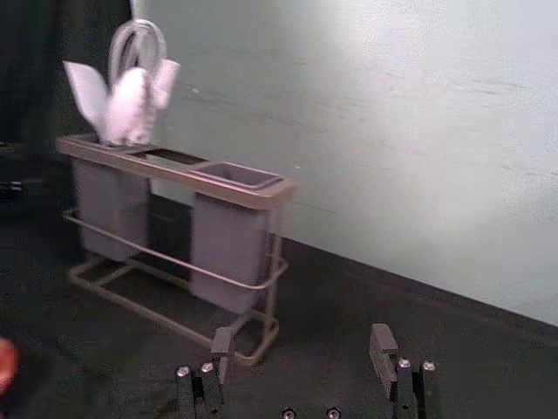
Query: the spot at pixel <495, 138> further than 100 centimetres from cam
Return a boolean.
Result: false
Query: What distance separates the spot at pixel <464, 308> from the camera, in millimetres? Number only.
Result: 438
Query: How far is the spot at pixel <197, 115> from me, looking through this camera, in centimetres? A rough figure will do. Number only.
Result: 93
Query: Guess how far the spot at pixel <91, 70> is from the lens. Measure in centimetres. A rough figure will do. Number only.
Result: 35
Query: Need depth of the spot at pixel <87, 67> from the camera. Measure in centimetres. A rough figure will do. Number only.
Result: 35
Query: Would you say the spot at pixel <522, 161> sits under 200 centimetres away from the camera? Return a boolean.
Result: true
